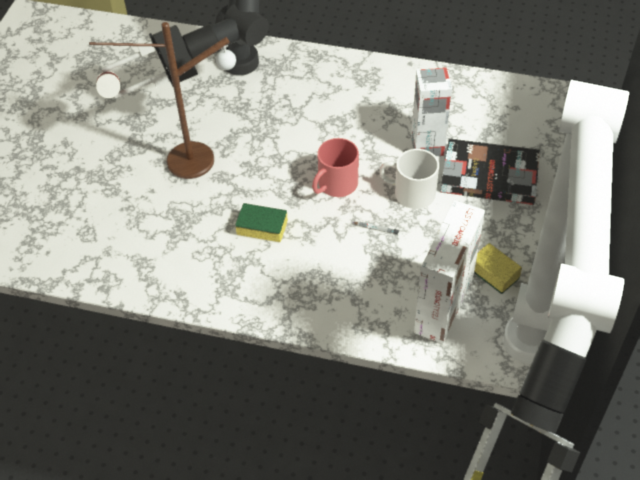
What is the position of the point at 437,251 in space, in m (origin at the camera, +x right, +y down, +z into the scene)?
(0.204, 0.020, 1.697)

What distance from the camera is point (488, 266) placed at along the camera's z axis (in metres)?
1.89

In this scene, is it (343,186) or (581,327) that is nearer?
(581,327)

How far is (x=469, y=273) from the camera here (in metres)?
1.85

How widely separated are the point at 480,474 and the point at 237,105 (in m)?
1.19

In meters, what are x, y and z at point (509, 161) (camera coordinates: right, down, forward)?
(0.403, -0.167, 2.075)

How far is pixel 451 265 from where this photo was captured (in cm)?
167.8

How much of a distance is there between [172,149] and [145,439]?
0.90 metres

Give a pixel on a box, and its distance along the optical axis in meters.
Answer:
[431,110], 2.010 meters

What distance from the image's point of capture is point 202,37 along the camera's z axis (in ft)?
6.65

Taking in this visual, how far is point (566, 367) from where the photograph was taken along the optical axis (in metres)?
1.23

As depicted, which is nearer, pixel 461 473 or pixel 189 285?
pixel 189 285

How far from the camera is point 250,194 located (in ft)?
6.79

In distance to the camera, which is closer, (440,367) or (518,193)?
(440,367)

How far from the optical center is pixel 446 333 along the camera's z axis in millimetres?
1827

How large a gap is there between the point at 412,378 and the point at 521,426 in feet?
1.06

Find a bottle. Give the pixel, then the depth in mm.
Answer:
(108, 84), 1994 mm

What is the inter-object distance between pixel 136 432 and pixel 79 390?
0.22 m

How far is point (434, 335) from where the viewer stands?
5.992 feet
